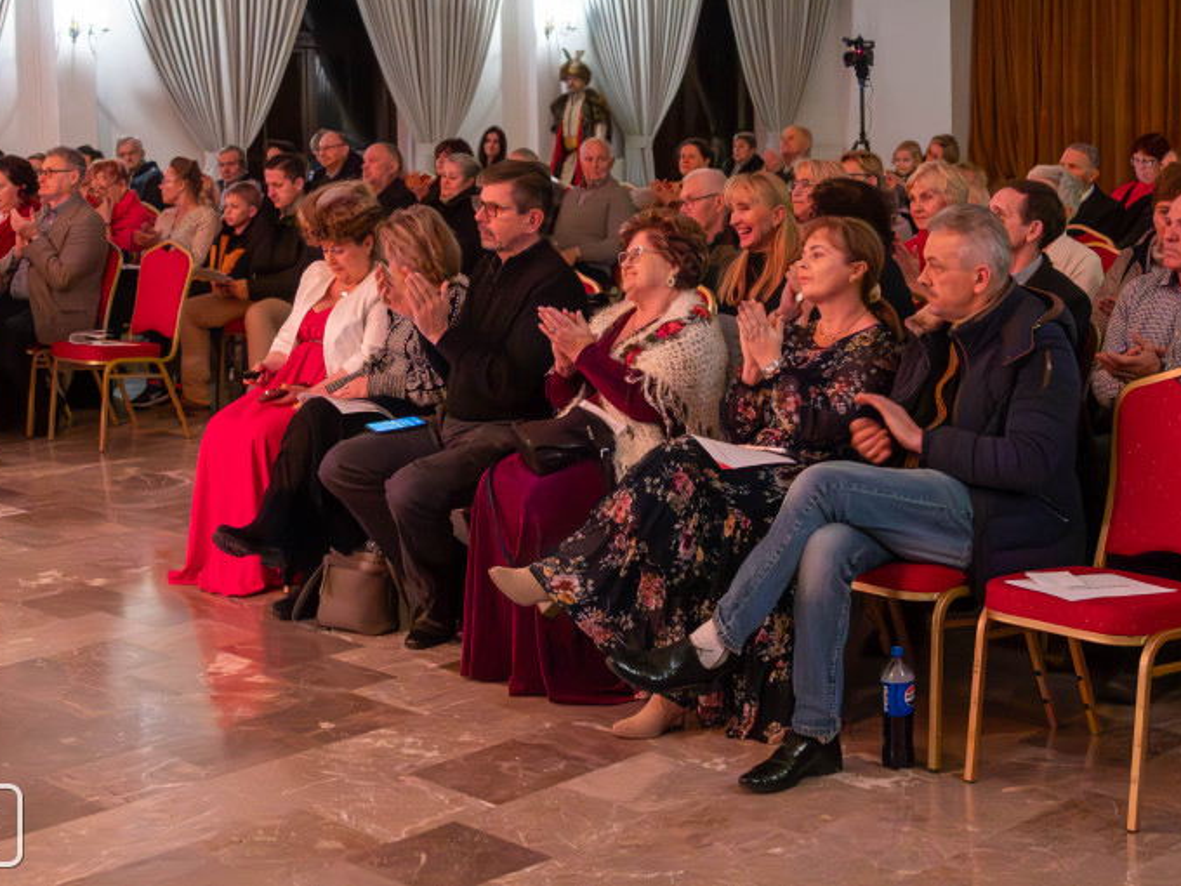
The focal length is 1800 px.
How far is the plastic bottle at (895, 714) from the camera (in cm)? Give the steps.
Edge pixels: (898, 646), (898, 768)
Physical span: about 24.7 cm
Apparent span = 768 - 646 = 122 px
Distance from the camera = focal length * physical span / apparent span = 1800 * 24.7 / 122 = 364.4 cm
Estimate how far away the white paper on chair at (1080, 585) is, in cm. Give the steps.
Edge pixels: (1006, 583), (1175, 590)
Physical span: about 32.5 cm
Apparent span = sqrt((1175 - 1006)^2 + (590 - 583)^2) = 169 px
Distance from the camera = focal length * physical span / apparent span = 1800 * 32.5 / 169 = 346.2 cm
